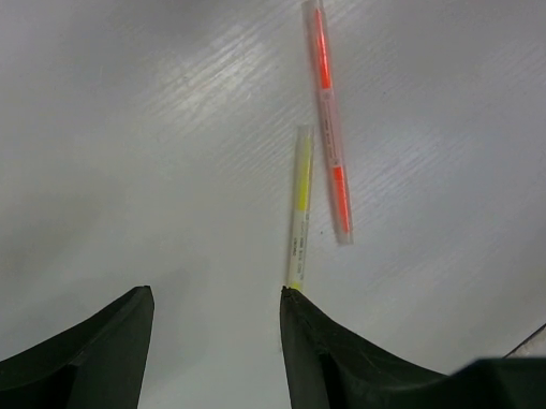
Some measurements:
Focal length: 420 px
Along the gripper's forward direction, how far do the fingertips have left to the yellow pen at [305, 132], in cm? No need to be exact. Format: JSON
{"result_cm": 14}
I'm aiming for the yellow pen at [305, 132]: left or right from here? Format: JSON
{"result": "right"}
